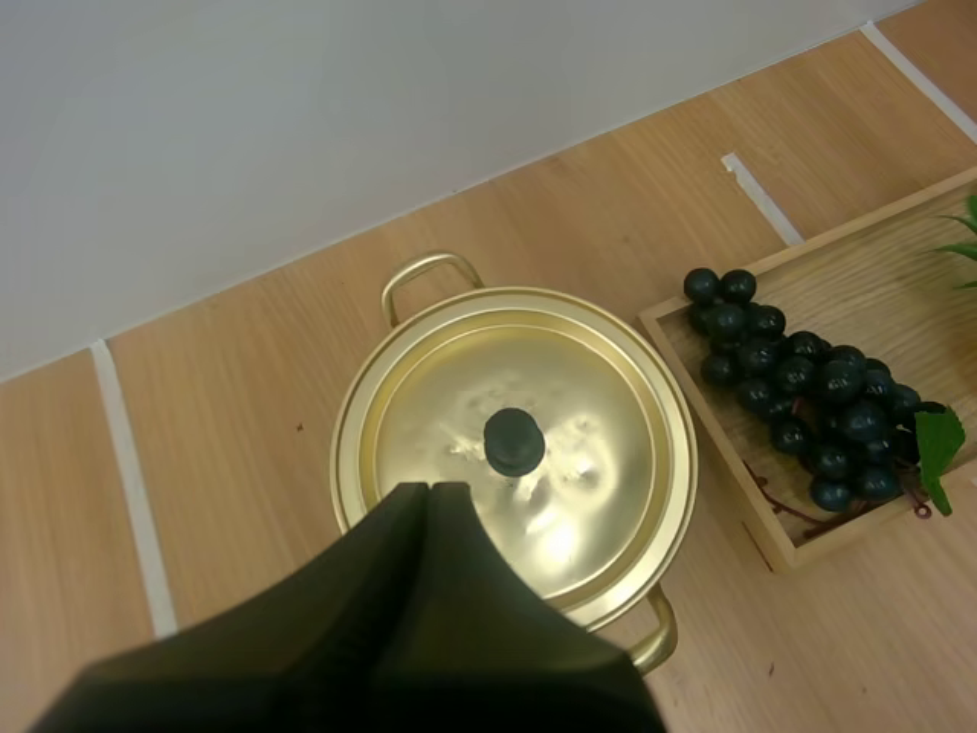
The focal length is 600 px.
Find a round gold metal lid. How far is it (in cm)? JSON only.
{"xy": [588, 526], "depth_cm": 26.8}
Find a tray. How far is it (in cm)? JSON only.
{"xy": [866, 286], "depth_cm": 37.2}
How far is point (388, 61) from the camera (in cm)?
30.7
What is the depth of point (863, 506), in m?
0.314
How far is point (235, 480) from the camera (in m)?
0.357
